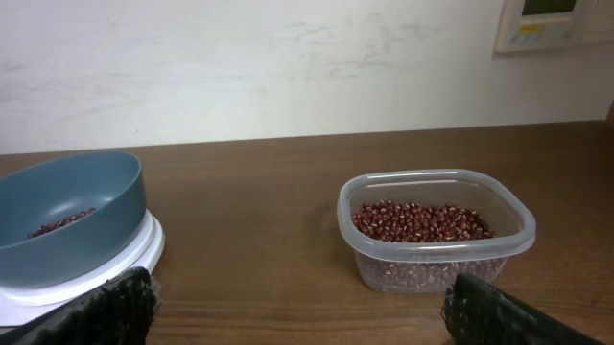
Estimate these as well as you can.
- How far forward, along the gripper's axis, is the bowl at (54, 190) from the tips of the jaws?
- 0.243 m
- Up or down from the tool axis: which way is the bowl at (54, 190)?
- Down
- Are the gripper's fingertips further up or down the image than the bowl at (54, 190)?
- Down
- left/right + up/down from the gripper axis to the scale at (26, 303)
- 0.244 m left; 0.146 m down
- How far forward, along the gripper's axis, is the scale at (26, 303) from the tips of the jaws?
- 0.125 m
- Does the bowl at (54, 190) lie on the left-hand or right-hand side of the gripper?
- Left
